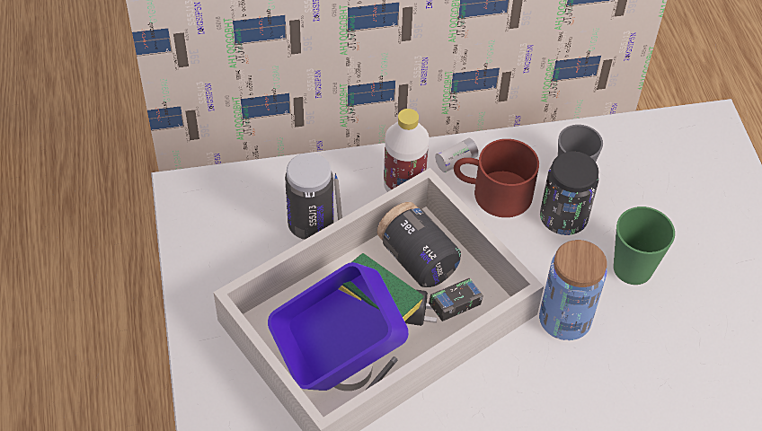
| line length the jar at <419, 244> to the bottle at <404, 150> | 0.15 m. |
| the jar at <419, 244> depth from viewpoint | 1.78 m. |
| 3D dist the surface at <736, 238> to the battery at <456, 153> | 0.44 m. |
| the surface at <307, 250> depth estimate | 1.78 m. |
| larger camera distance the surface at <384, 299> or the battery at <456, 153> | The battery at <456, 153>. |
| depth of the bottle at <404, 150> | 1.84 m. |
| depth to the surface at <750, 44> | 3.08 m. |
